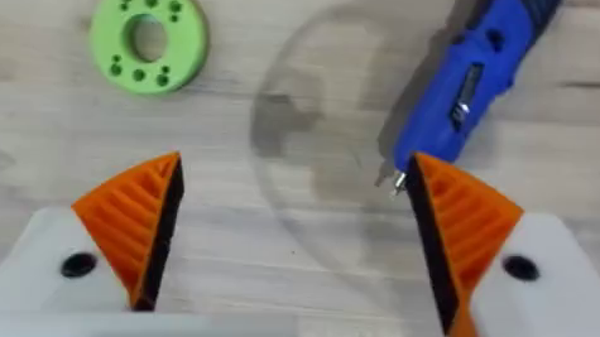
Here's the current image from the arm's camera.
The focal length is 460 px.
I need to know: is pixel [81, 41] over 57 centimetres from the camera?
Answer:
No
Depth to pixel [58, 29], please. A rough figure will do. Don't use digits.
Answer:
Thirty-seven centimetres
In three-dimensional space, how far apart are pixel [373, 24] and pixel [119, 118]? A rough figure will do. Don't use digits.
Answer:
Twenty-two centimetres
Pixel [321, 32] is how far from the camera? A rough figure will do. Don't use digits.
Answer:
Thirty-six centimetres
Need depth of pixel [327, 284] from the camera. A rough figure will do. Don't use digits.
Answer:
Forty-one centimetres
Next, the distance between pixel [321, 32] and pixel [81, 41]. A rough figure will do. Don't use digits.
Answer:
Twenty centimetres
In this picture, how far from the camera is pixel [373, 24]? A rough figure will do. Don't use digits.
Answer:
Thirty-six centimetres
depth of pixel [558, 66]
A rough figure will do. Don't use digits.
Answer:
Thirty-six centimetres
